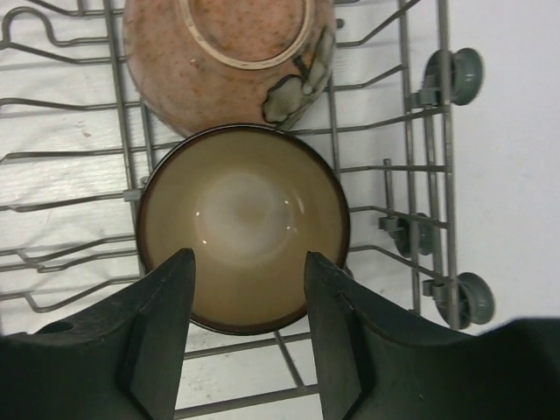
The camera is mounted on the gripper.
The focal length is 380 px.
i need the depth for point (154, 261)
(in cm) It's 19.8 centimeters away.
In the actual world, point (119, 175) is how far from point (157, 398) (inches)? Somewhere around 7.4 inches.
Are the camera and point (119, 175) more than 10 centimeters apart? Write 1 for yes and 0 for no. 1
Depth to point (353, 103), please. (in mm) I'd say 276 millimeters.
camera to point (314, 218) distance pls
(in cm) 22.1 centimeters from the camera.
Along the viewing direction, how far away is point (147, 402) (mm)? About 80 millimeters.
